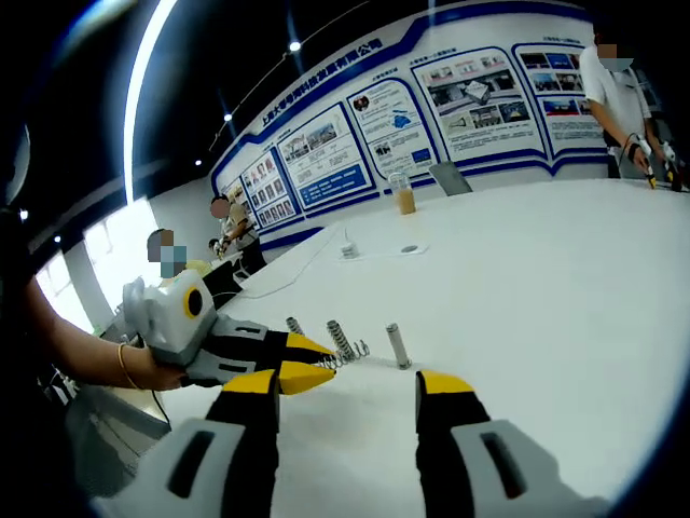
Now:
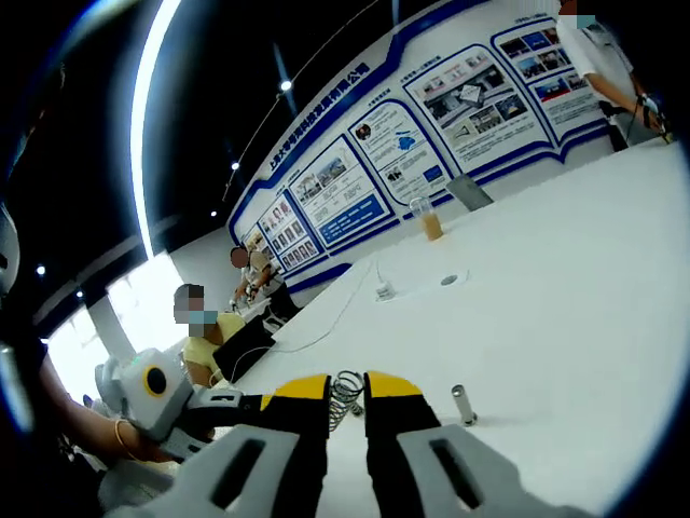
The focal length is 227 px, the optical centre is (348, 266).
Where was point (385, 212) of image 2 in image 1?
[367, 183]
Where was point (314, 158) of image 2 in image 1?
[307, 120]
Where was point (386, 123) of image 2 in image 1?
[385, 99]
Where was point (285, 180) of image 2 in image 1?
[274, 138]
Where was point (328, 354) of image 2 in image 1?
[287, 300]
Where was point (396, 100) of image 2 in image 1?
[400, 80]
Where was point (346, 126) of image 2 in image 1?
[345, 95]
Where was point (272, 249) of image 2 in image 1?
[250, 204]
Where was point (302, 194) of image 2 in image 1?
[289, 154]
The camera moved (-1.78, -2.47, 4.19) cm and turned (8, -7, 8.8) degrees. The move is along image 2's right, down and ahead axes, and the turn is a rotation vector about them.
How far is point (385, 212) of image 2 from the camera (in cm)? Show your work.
In image 1: (367, 183)
Lens distortion: small
With the camera's turn undone = (367, 183) rotated by (-8, 7, -8.8) degrees = (384, 212)
Shift in x = 384 - 385 = -1 px, too small to triangulate
Depth by eye ≈ 241.9 cm
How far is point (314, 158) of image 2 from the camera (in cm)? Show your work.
In image 1: (307, 120)
Lens distortion: too large to triangulate
Depth by eye ≈ 253.1 cm
